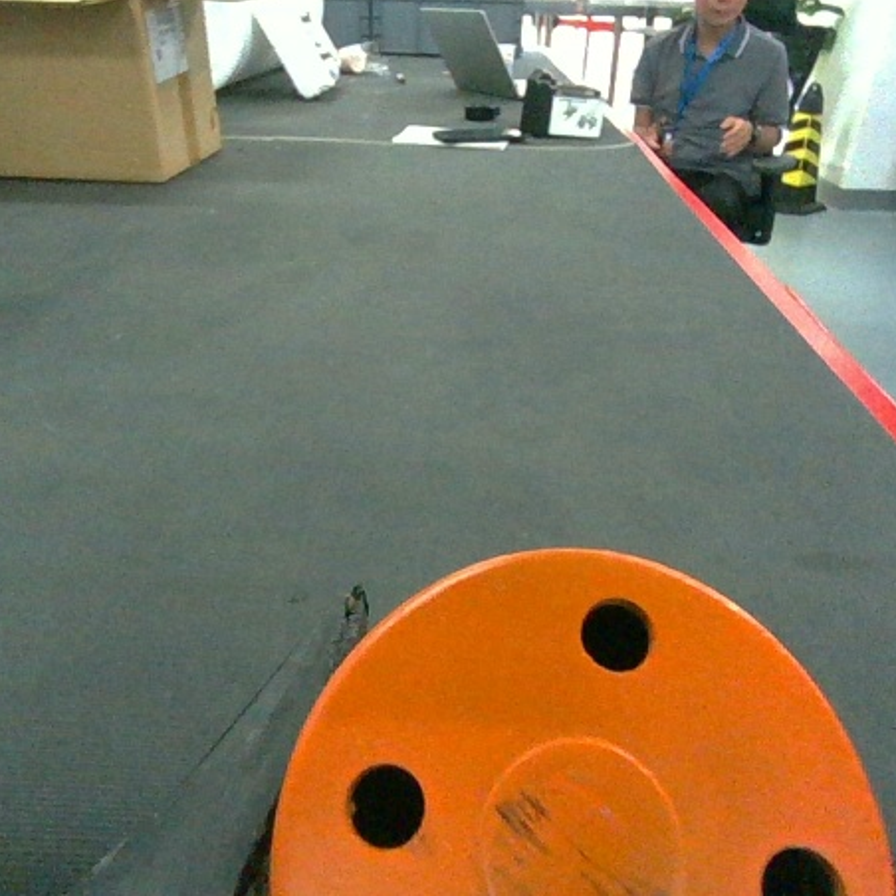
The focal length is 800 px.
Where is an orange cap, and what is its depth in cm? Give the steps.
Position in the image: (583, 738)
Edges: (306, 722), (841, 722)
Span in pixels = 841 - 306 = 535 px
Real span ≈ 4.3 cm
Depth = focal length × real span / span in pixels = 800 × 4.3 / 535 = 6.4 cm
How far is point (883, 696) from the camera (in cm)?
37.5
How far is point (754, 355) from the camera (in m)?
0.71
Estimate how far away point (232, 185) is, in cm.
117.9
